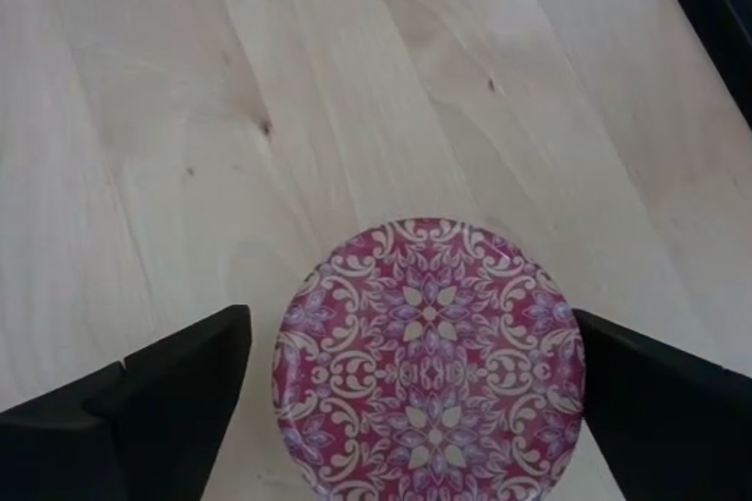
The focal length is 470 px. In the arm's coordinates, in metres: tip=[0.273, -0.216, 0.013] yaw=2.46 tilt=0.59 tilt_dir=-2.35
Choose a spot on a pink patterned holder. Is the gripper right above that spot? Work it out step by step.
Pink patterned holder: at (427, 358)
Spot straight below the gripper: (402, 327)
Offset right in the image ≈ 0.001 m
Offset up in the image ≈ -0.008 m
Image right, in the arm's axes = (cos(yaw), sin(yaw)) = (cos(2.46), sin(2.46)) = (-0.777, 0.630)
Image up, in the arm's axes = (-sin(yaw), cos(yaw)) = (-0.630, -0.777)
Move = offset right * image right + offset up * image up = 0.001 * (-0.777, 0.630) + (-0.008) * (-0.630, -0.777) = (0.004, 0.007) m
Goal = tip + move = (0.273, -0.216) + (0.004, 0.007) = (0.277, -0.209) m
Length of the move = sqrt(0.004^2 + 0.007^2) = 0.008 m
Lined up (within 0.02 m)? 0.008 < 0.02, so yes
